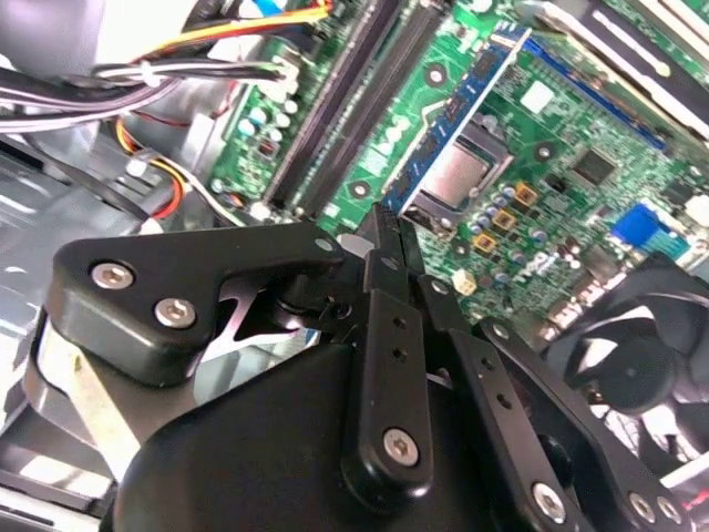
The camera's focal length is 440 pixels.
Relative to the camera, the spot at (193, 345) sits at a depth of 72 mm.
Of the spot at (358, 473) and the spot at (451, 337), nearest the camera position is the spot at (358, 473).
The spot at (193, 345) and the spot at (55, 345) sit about 25 mm from each other.
